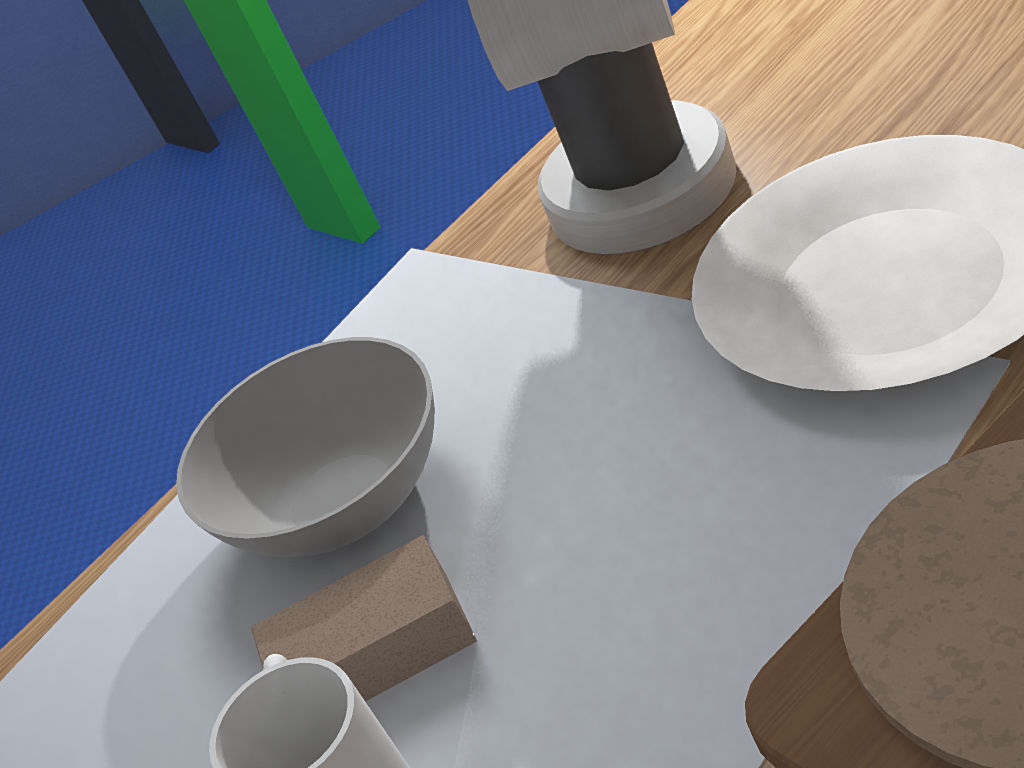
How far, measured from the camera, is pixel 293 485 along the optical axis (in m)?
0.921

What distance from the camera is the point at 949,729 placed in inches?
12.75

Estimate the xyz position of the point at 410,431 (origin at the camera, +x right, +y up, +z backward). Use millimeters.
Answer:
(-61, -28, -902)

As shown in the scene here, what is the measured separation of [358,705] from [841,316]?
1.233 ft

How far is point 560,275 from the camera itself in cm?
99.5

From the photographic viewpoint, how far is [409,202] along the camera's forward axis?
2760 millimetres

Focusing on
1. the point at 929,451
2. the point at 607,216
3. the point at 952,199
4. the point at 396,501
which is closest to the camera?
the point at 929,451

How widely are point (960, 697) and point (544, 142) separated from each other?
0.838m

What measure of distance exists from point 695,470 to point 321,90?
2.553 m

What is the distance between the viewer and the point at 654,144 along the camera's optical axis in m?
0.967

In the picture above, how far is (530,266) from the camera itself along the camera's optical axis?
101.5cm

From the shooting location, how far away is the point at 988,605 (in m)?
0.343

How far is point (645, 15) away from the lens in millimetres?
891

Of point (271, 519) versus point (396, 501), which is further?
point (271, 519)

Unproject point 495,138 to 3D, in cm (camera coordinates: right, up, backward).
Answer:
(-3.1, 46.0, -282.2)

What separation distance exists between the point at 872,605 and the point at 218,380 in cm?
227.3

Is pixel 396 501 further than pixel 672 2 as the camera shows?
No
